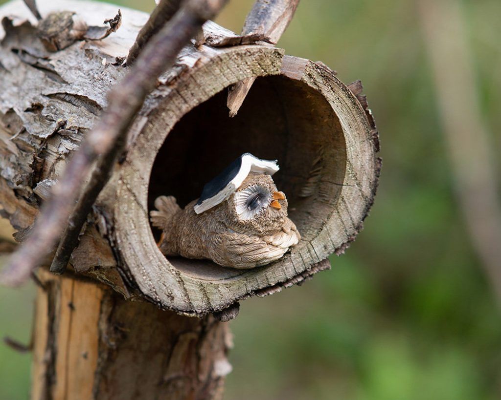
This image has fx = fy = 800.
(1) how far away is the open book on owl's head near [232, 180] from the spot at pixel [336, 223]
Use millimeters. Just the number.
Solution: 68
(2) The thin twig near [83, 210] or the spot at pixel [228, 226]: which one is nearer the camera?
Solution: thin twig near [83, 210]
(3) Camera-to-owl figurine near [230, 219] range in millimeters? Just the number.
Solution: 414
